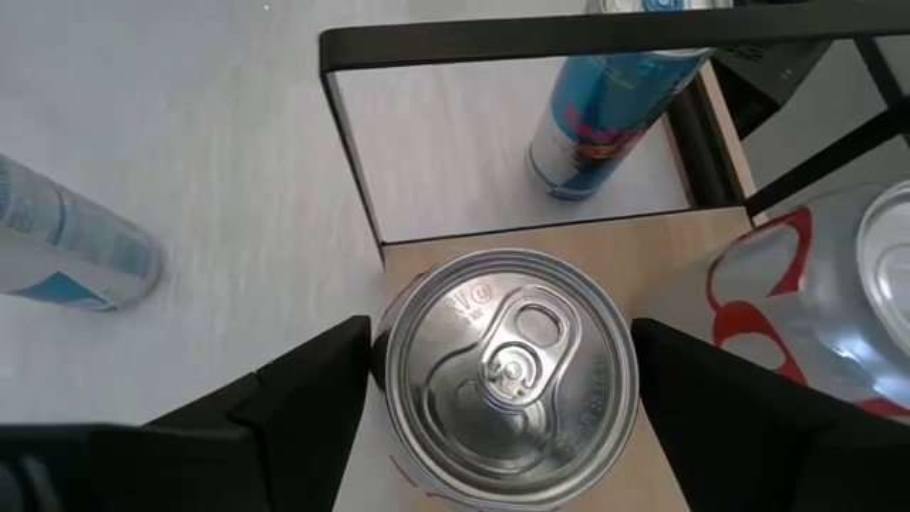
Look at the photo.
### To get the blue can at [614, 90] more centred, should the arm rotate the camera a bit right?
yes

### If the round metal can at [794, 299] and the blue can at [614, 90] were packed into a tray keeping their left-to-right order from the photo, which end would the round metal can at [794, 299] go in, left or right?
right

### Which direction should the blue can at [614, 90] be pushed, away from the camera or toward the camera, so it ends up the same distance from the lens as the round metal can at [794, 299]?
toward the camera

